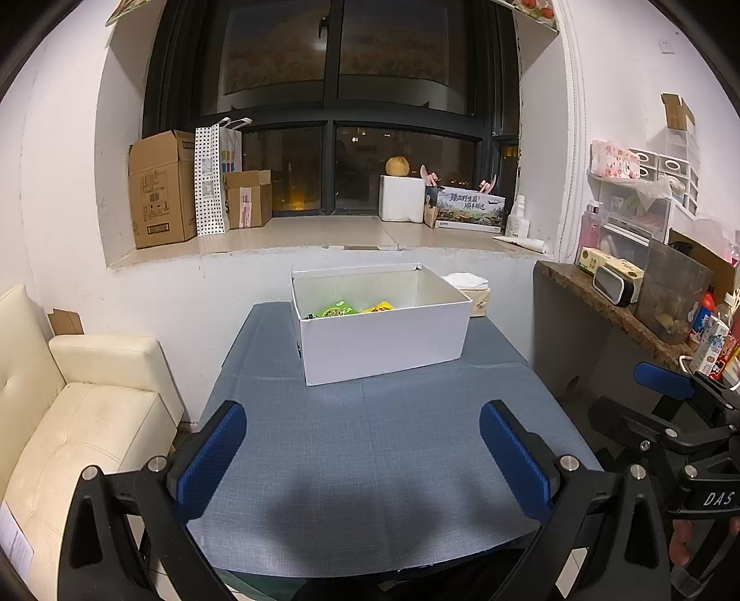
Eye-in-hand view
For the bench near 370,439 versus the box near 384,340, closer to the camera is the bench.
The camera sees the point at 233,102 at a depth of 894mm.
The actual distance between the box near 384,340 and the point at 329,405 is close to 128mm.
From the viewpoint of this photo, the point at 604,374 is 1022mm away.
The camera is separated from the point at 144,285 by 654mm.
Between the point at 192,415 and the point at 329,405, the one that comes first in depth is the point at 329,405.
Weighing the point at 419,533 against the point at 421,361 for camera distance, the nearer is the point at 419,533.
